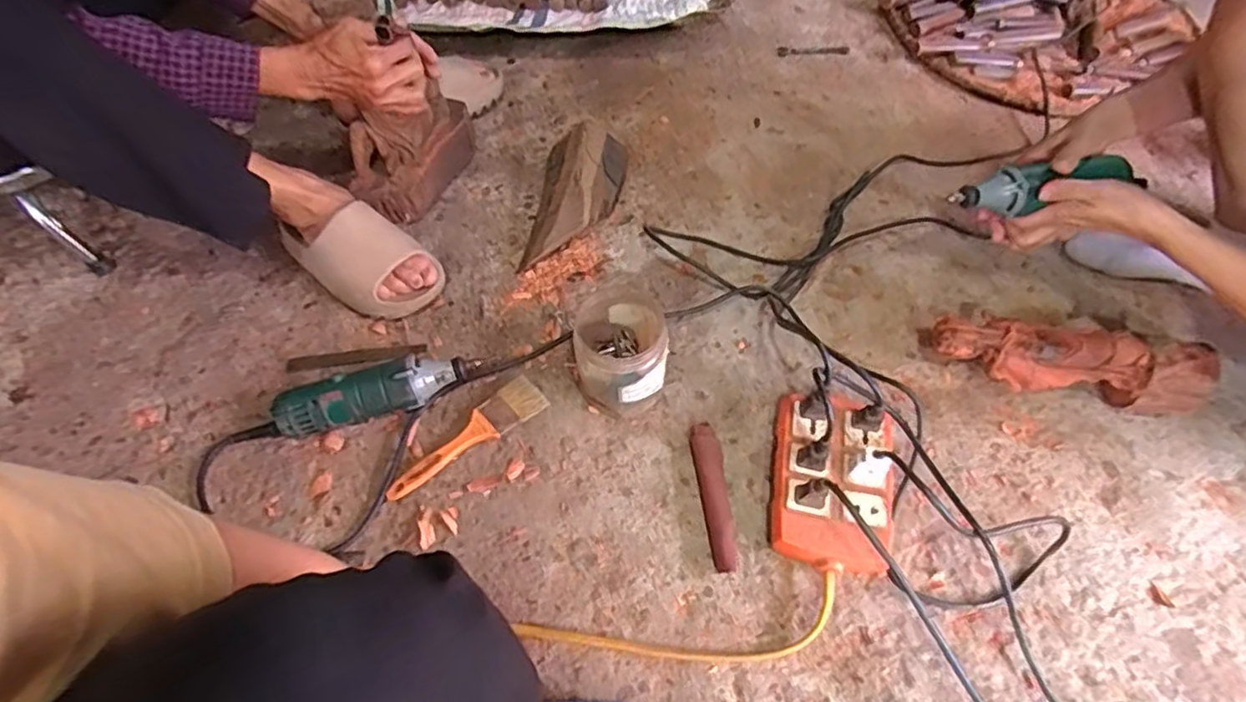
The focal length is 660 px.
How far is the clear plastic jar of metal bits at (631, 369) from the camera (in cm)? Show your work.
Edges: (620, 284), (620, 417)
Real size across the line of sight ≈ 14.0 cm
Size in pixels = 417 - 284 = 133 px
Distance from the camera = focal length · real size / size in pixels = 660 · 14.0 / 133 = 69.5 cm
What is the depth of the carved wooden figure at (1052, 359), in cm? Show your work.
Edges: (919, 335), (1218, 381)
Real size across the line of sight ≈ 32.6 cm
Size in pixels = √((1218 - 919)² + (381 - 335)²) = 303 px
Distance from the camera = focal length · real size / size in pixels = 660 · 32.6 / 303 = 71.0 cm
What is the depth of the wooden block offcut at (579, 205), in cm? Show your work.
Edges: (584, 121), (547, 257)
Real size across the line of sight ≈ 18.2 cm
Size in pixels = √((584 - 547)² + (257 - 121)²) = 141 px
Distance from the camera = focal length · real size / size in pixels = 660 · 18.2 / 141 = 85.2 cm
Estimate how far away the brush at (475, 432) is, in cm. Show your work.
Edges: (385, 495), (546, 395)
Real size across the line of sight ≈ 19.5 cm
Size in pixels = √((546 - 385)² + (495 - 395)²) = 190 px
Distance from the camera = focal length · real size / size in pixels = 660 · 19.5 / 190 = 67.7 cm
